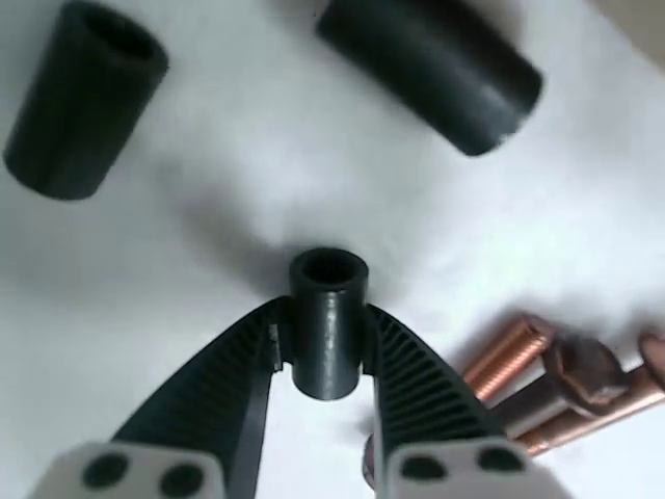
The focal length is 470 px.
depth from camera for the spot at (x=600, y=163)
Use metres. 0.100 m
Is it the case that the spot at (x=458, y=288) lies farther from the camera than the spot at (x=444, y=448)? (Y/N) Y
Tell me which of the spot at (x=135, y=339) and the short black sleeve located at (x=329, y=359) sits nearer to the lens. The short black sleeve located at (x=329, y=359)
